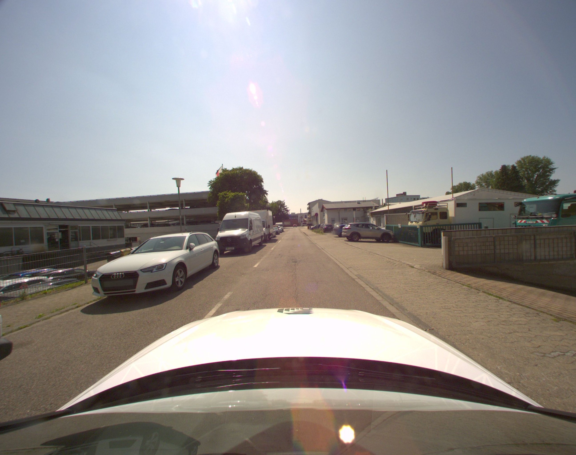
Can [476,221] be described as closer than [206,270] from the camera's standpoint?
No

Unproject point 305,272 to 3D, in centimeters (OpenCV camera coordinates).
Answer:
(47, 158, 742)

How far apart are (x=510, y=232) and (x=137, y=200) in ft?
173

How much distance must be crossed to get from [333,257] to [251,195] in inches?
1068

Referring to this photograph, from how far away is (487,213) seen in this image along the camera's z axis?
50.1 feet

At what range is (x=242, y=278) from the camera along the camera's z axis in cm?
703

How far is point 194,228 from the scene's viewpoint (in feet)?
135

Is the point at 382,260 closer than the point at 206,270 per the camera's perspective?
No

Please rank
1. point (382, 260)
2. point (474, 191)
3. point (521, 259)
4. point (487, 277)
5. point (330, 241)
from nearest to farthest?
1. point (487, 277)
2. point (521, 259)
3. point (382, 260)
4. point (330, 241)
5. point (474, 191)

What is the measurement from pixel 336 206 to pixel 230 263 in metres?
49.4

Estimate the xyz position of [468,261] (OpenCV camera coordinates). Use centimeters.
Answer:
(554, 110, 676)

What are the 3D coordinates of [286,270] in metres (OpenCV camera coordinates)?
(-0.20, 1.59, 7.87)

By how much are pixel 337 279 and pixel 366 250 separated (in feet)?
21.1

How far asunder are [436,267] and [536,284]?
277 cm

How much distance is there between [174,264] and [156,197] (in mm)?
44456

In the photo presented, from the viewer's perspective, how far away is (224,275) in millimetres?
7610

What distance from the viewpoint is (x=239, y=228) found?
14.5 meters

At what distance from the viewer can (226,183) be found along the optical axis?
115ft

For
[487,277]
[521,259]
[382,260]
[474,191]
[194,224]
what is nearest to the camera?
[487,277]

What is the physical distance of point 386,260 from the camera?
8.97 metres

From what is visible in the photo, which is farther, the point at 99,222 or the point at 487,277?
the point at 99,222

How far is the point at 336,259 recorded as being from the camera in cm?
964

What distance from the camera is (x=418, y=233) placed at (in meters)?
15.4
